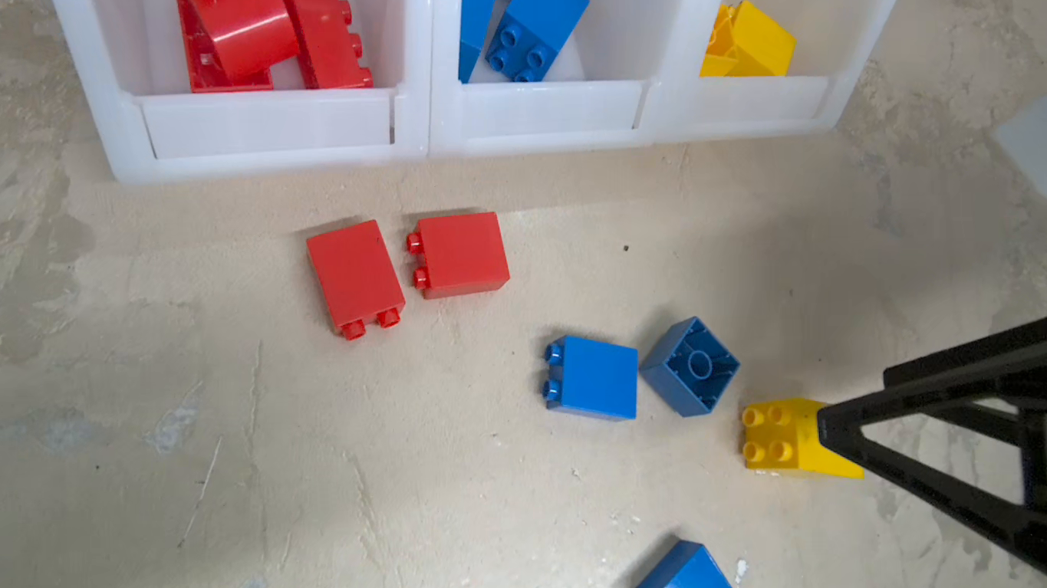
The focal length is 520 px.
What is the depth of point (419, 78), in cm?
20.2
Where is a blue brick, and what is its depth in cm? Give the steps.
Pixel: (691, 366)
Opposite edges: (662, 397), (719, 342)
Size in the image = √((719 − 662)² + (397 − 342)²) = 79 px
Physical size ≈ 3.9 cm
Distance from the camera = focal length × physical size / size in the image = 520 × 3.9 / 79 = 25.7 cm
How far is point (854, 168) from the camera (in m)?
0.336
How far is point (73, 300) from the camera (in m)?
0.205
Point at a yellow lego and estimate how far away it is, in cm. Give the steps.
Pixel: (783, 445)
Opposite edges: (800, 471), (806, 399)
Size in the image = √((806 − 800)² + (471 − 399)²) = 72 px
Physical size ≈ 3.2 cm
Distance from the camera = focal length × physical size / size in the image = 520 × 3.2 / 72 = 23.1 cm
